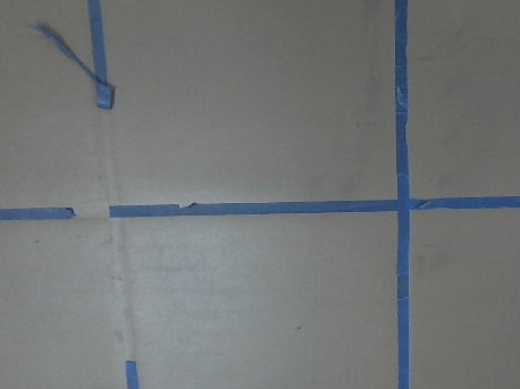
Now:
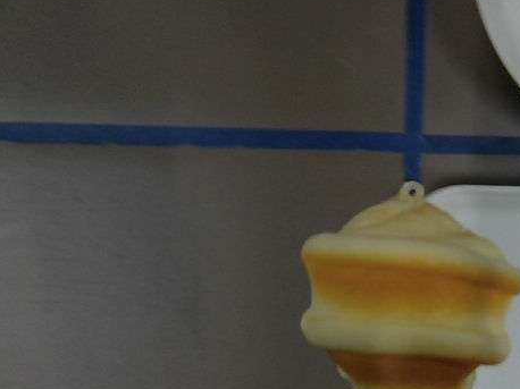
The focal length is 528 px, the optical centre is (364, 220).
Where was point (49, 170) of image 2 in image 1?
[469, 223]
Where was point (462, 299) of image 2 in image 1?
out of view
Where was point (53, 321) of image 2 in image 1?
[461, 311]
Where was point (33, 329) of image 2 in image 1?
[450, 316]
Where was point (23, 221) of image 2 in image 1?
[451, 253]
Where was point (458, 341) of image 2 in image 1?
out of view
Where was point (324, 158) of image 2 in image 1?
out of view
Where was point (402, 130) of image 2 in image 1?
out of view
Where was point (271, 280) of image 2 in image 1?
out of view
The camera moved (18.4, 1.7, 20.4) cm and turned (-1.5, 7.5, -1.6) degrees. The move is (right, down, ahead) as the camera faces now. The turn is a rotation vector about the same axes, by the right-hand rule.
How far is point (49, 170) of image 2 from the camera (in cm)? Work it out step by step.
Same point in image 1: (469, 223)
Lens distortion: small
Corrected for the turn = (469, 223) rotated by (1.5, -7.5, 1.6) degrees = (399, 211)
Parallax in x = 399 - 49 = 350 px
Pixels from centre = 399 - 364 = 35 px
Depth = (focal length * move right - pixels from centre * move ahead) / parallax = (528 * 18.4 - 35 * 20.4) / 350 = (9715.2 - 714) / 350 = 9001.2 / 350 = 25.7 cm
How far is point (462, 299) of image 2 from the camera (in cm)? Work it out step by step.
Same point in image 1: out of view, so can't triangulate
Depth by eye: about 13.1 cm
